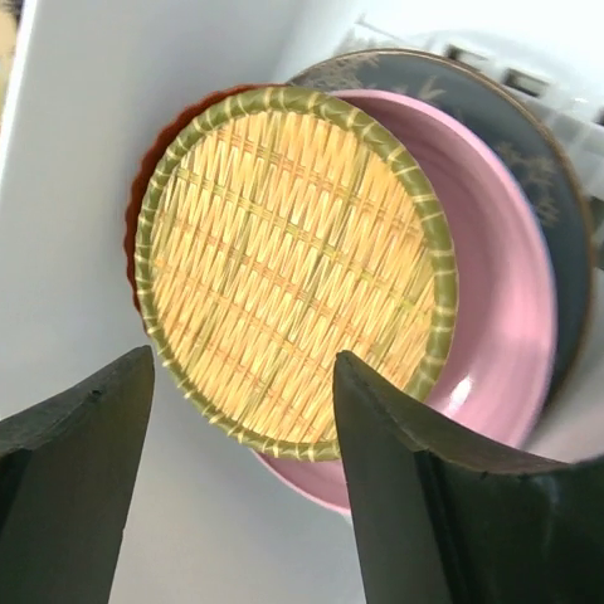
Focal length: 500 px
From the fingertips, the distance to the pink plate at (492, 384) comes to 11.2 centimetres.
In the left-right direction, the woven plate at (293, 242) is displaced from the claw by 2.2 centimetres right.
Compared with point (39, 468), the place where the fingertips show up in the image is higher.
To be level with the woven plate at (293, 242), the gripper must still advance 9.7 centimetres.
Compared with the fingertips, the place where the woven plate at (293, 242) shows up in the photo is higher.
